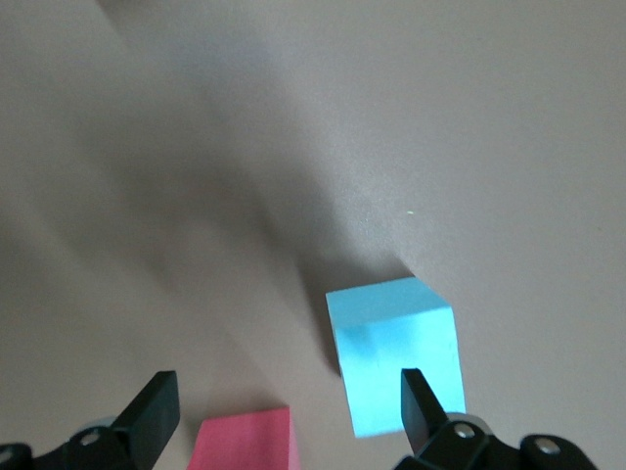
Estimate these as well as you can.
If you cropped rows off the top of the photo one at a time, which of the cyan block at x=394, y=325 or the pink block at x=252, y=441 would disappear first?
The cyan block.
If detections are sorted by top-left-origin y in ascending order, which comes first, the pink block at x=252, y=441 or the cyan block at x=394, y=325?
The cyan block.
Seen from the reverse side of a transparent slide of this photo, which side of the pink block at x=252, y=441 is the cyan block at x=394, y=325 on: left or right?
Left.
If this image were mirrored left-to-right, would the pink block at x=252, y=441 then be to the left or right of the cyan block at x=394, y=325?
Right.
